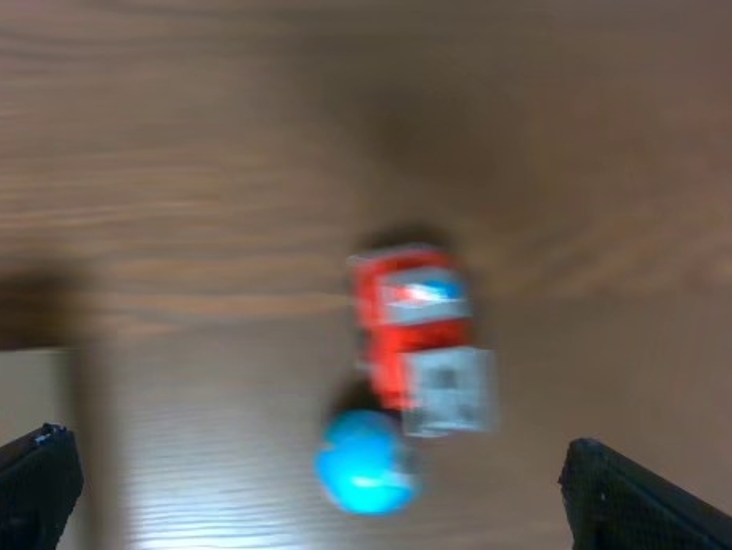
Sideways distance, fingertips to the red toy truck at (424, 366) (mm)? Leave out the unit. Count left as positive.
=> -56
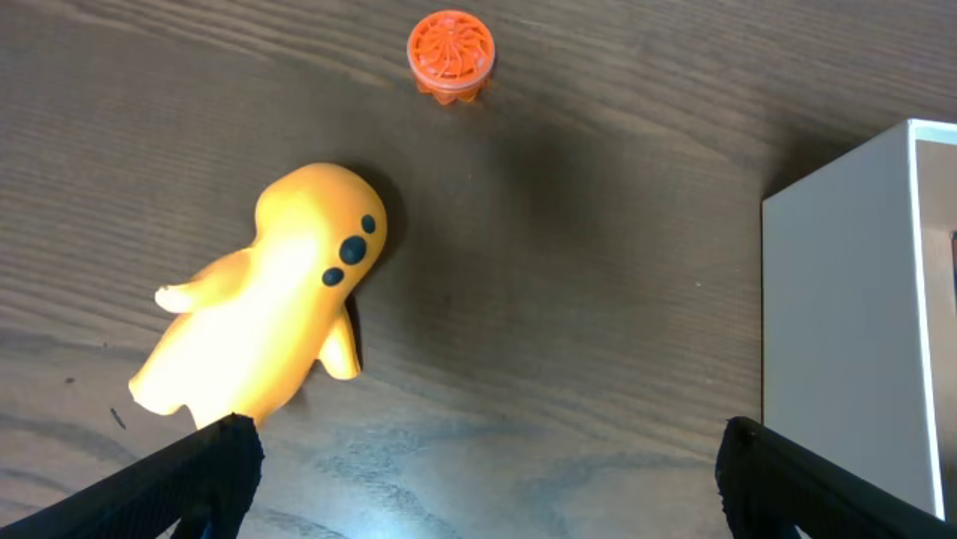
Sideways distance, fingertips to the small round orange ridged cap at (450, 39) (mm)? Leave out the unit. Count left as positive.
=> +18
